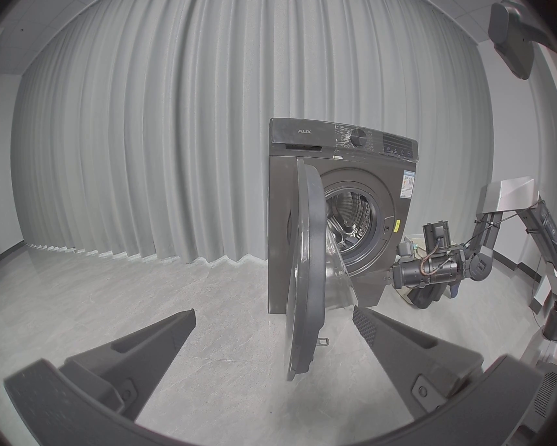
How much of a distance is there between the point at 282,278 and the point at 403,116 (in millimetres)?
1391

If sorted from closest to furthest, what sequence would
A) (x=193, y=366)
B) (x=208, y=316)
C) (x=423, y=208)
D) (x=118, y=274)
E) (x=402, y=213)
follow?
1. (x=193, y=366)
2. (x=402, y=213)
3. (x=208, y=316)
4. (x=118, y=274)
5. (x=423, y=208)

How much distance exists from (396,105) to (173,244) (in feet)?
6.56

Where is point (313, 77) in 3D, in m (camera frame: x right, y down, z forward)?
(0.233, -0.933, 0.873)

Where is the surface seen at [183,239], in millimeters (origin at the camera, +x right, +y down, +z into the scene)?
(-672, 115, 1081)

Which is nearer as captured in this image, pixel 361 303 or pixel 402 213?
pixel 402 213

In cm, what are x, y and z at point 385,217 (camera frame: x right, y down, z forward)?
(43.4, -2.4, 62.4)

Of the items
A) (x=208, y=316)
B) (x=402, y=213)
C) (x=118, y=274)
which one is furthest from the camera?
(x=118, y=274)

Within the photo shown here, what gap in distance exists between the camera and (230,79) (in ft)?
2.65

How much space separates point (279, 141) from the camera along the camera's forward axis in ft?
1.64

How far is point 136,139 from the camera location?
0.85 metres

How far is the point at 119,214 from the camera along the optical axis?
98.0 cm

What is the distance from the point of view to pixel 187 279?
97.6cm

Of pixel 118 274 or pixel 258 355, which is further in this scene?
pixel 118 274

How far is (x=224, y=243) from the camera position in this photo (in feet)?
3.92

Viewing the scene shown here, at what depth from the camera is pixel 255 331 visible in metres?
0.67

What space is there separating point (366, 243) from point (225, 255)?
992mm

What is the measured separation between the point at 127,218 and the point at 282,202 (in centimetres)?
126.7

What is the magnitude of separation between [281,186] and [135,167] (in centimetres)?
110.2

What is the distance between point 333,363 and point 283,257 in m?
0.47

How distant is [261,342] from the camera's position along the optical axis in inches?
24.33

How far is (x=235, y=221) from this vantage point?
3.684ft

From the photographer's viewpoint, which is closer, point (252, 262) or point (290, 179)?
point (290, 179)
